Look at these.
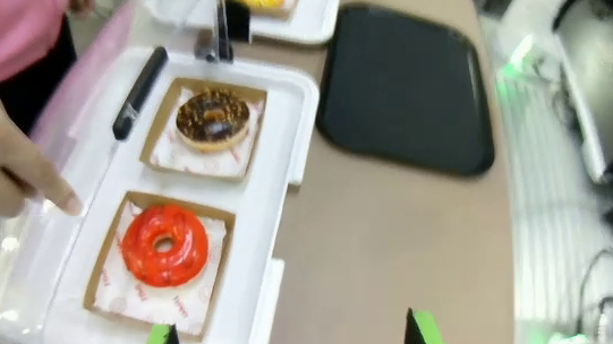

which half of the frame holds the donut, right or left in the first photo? left
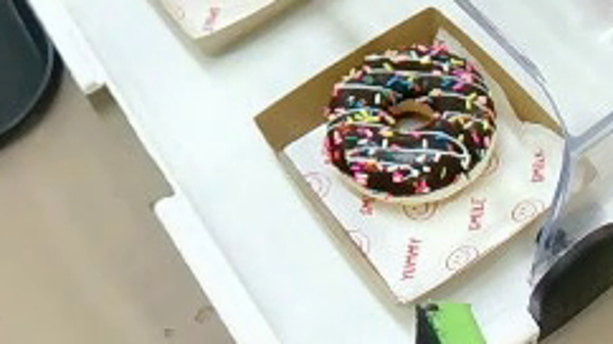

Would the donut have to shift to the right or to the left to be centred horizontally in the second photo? left
